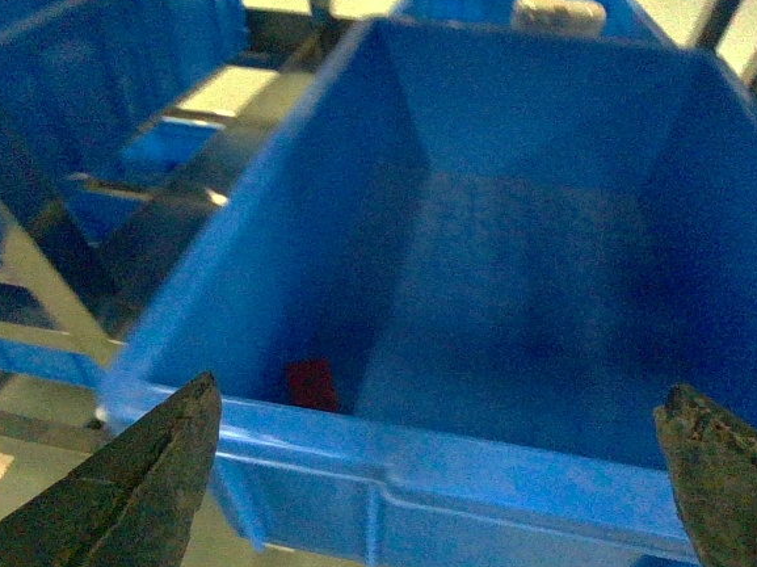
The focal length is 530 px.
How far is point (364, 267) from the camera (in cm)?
50.9
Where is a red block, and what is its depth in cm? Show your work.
Location: (312, 382)
Edges: (289, 389), (332, 384)
Apparent span = √((332 − 289)² + (389 − 384)²) = 43 px
True span ≈ 3.1 cm
Distance from the camera = focal length × true span ÷ apparent span = 530 × 3.1 ÷ 43 = 38.2 cm
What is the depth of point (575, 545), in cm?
21.0
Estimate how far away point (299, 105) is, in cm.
38.1
